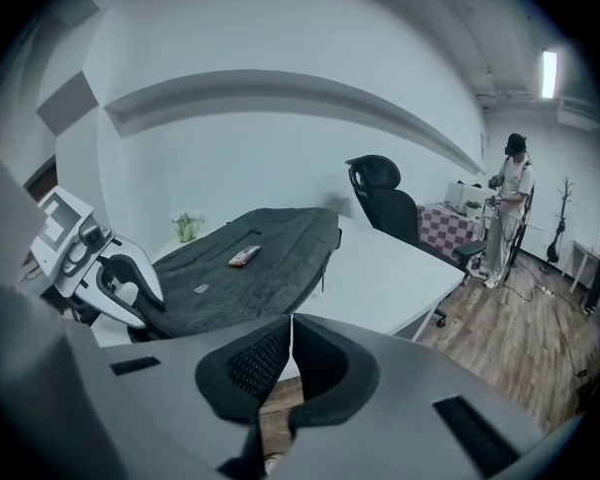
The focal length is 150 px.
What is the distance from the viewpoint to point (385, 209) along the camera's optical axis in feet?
1.901

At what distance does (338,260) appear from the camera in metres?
0.345

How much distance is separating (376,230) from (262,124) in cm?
75.1

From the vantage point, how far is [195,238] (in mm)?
510

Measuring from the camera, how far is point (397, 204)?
0.511 metres

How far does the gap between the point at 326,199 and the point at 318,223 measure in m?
0.655

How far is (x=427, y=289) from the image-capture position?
22.7cm

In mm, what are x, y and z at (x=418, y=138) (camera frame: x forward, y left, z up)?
(1038, -1126, 953)

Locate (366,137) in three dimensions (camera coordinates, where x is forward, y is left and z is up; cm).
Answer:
(87.2, -46.3, 70.7)

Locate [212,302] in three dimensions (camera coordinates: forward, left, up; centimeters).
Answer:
(17.7, 12.0, -8.6)

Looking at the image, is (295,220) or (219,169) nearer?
(295,220)

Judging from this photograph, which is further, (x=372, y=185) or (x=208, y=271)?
(x=372, y=185)

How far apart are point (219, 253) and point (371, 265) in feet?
1.133

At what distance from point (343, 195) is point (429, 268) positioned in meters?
0.771

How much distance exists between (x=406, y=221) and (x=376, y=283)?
0.399m

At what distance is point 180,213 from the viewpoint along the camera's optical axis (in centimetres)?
47.8

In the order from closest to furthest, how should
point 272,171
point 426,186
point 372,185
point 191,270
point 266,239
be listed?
point 191,270 → point 266,239 → point 372,185 → point 272,171 → point 426,186

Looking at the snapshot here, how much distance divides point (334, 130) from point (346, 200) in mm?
460

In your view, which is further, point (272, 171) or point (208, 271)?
point (272, 171)

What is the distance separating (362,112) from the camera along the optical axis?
79.6cm

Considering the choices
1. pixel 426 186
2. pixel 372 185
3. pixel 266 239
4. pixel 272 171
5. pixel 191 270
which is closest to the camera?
pixel 191 270

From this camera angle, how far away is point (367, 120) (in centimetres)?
83.0

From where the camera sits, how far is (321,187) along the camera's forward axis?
89.0cm
